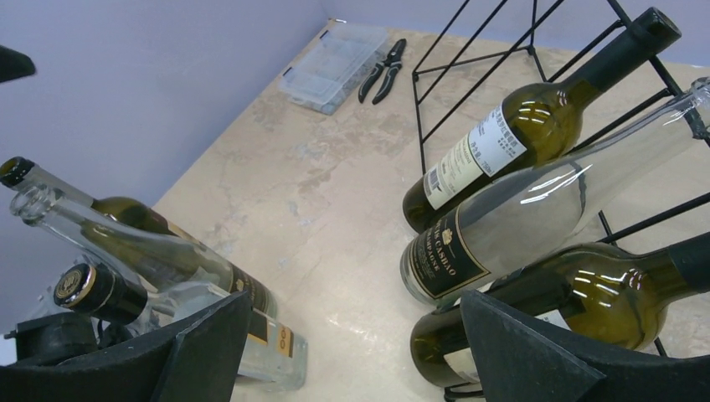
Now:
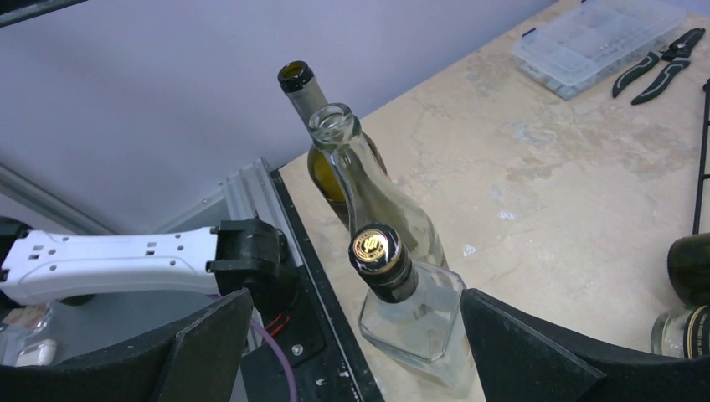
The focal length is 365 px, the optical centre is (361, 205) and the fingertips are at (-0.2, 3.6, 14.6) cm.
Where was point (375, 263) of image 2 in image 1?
[73, 295]
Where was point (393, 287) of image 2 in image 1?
[110, 309]
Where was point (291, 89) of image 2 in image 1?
[13, 182]
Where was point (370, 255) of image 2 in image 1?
[68, 291]
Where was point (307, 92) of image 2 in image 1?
[32, 180]
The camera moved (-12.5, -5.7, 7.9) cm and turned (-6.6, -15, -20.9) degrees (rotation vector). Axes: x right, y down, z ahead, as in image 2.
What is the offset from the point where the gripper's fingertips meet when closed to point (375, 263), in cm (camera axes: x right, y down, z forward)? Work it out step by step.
Match in image 1: (73, 295)
Lens distortion: small
Without the rotation = (73, 295) rotated by (6.6, 15, 20.9) degrees = (200, 166)
Disparity in x = 200 - 375 = -175 px
Pixels from centre = 200 - 361 = -161 px
Depth = (focal length × move right - pixels from centre × move ahead) / disparity = (365 × (-12.5) - (-161) × 7.9) / (-175) = (-4562.5 - (-1271.9)) / (-175) = -3290.6 / (-175) = 18.8 cm
Right of the camera = (x - centre x) × depth / focal length = (375 - 361) × 18.8 / 365 = 0.7 cm
Down from the camera = (y - centre y) × depth / focal length = (263 - 205) × 18.8 / 365 = 3.0 cm
From the fingertips = (right, down, depth) - fingertips = (0.7, 3.0, 18.8) - (-0.2, 3.6, 14.6) = (0.9, -0.6, 4.2) cm
If I closed now, would that point be between the fingertips? no
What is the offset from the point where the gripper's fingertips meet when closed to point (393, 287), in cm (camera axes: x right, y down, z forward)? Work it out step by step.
Match in image 1: (110, 309)
Lens distortion: small
Without the rotation = (110, 309) rotated by (6.6, 15, 20.9) degrees = (222, 189)
Disparity in x = 222 - 393 = -171 px
Pixels from centre = 222 - 361 = -139 px
Depth = (focal length × move right - pixels from centre × move ahead) / disparity = (365 × (-12.5) - (-139) × 7.9) / (-171) = (-4562.5 - (-1098.1)) / (-171) = -3464.4 / (-171) = 20.3 cm
Right of the camera = (x - centre x) × depth / focal length = (393 - 361) × 20.3 / 365 = 1.8 cm
Down from the camera = (y - centre y) × depth / focal length = (287 - 205) × 20.3 / 365 = 4.6 cm
From the fingertips = (right, down, depth) - fingertips = (1.8, 4.6, 20.3) - (-0.2, 3.6, 14.6) = (2.0, 1.0, 5.7) cm
If I closed now, would that point be between the fingertips? no
